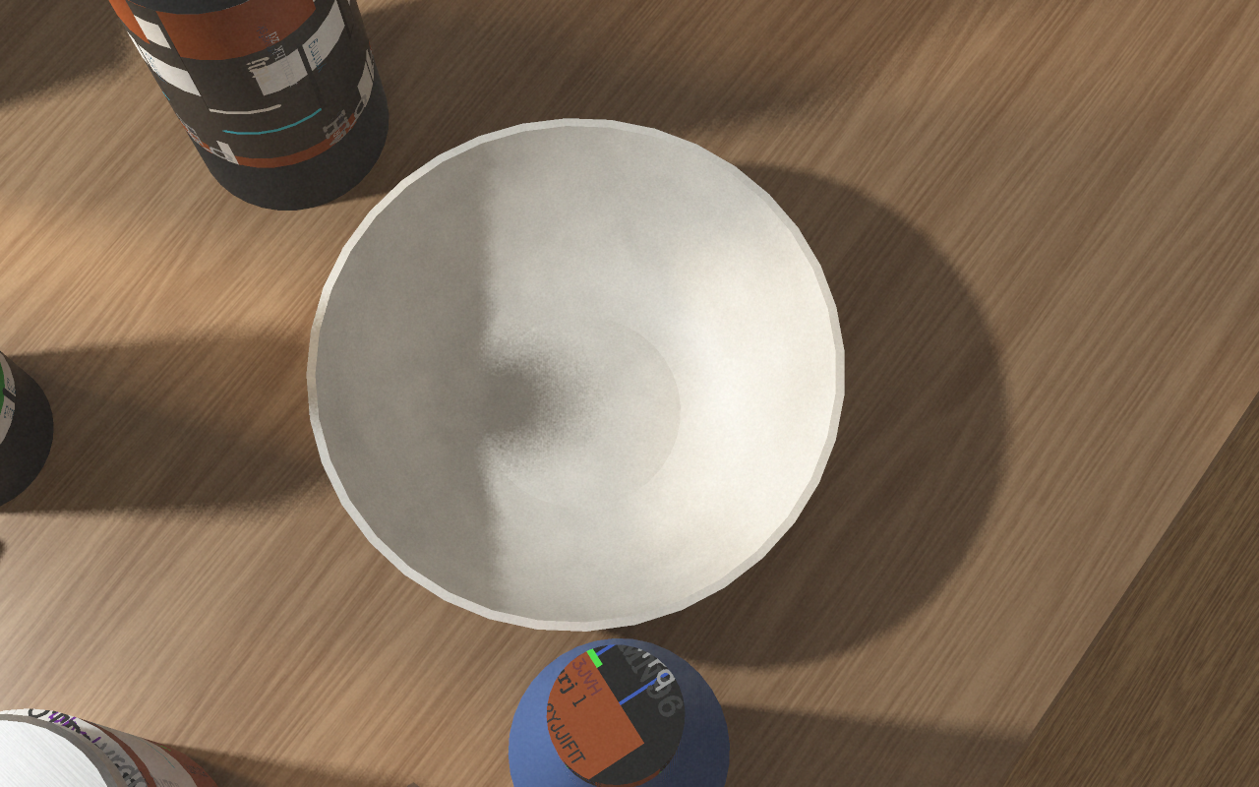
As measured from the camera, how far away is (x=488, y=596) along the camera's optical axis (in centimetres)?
55.1

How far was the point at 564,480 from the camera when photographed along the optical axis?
604 millimetres

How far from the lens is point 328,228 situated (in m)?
0.637

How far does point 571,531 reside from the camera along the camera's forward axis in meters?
0.596

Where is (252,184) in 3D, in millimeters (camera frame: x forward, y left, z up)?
(618, 142, 79)

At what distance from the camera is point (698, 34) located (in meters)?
0.661

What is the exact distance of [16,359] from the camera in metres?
0.622

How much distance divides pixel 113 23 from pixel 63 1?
23mm

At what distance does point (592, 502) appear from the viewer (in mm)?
601

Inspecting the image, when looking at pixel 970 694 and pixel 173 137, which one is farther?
pixel 173 137

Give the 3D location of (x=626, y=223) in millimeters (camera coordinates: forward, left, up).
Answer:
(612, 1, 63)

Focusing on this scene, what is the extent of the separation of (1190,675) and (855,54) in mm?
785

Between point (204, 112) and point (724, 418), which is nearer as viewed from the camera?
point (204, 112)

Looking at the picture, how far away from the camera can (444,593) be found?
534mm

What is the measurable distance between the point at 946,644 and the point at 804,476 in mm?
91

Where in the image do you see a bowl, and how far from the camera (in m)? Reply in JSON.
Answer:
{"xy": [575, 375], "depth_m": 0.615}

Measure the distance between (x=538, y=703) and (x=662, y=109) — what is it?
29.7cm
